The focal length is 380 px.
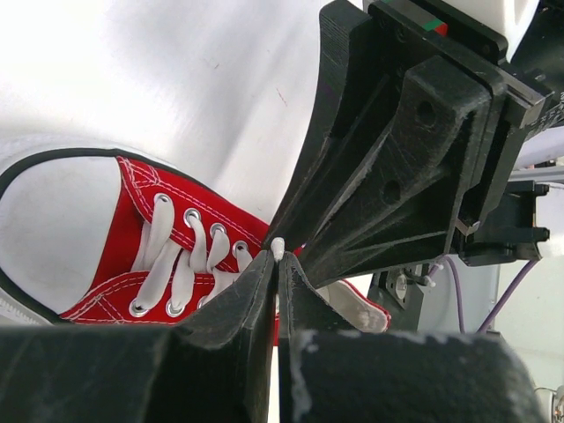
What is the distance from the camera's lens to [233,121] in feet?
0.893

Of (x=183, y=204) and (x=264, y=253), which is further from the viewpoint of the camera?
(x=183, y=204)

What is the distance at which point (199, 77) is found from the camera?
25.0cm

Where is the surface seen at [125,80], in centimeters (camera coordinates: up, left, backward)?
(7.1, 8.5, -21.1)

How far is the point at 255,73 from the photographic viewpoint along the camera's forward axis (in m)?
0.290

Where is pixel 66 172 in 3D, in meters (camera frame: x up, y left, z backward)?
(0.015, 0.081, -0.145)

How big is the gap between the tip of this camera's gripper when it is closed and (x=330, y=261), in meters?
0.032

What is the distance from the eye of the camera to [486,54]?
0.116 m

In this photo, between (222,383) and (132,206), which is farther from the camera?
(132,206)

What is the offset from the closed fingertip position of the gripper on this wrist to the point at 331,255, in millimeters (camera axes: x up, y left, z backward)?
(-1, -23, -18)

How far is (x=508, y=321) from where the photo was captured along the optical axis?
7.418 ft

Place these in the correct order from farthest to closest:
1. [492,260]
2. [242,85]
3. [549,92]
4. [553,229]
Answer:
[492,260] > [553,229] > [242,85] > [549,92]

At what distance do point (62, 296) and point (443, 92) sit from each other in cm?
14.8

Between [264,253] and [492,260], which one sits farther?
[492,260]

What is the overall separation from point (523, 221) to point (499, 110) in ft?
1.018

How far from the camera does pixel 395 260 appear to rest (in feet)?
0.600

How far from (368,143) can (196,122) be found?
0.428 ft

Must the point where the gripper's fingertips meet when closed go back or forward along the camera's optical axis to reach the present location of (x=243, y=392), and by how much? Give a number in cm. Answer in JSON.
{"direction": "back", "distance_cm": 8.5}

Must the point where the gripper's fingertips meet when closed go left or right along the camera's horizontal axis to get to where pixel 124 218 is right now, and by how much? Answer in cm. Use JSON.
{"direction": "left", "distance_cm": 6.6}

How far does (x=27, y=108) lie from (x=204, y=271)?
0.357 ft

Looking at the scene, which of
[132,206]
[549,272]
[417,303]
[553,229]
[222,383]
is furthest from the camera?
[549,272]

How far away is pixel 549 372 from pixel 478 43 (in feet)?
8.434

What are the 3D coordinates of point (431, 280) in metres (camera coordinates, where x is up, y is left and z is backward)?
(-0.099, -0.215, -0.541)

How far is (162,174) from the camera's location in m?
0.185

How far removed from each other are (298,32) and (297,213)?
0.226 m

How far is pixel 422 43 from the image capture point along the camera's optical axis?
0.120 metres

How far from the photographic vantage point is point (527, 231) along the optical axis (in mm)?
364
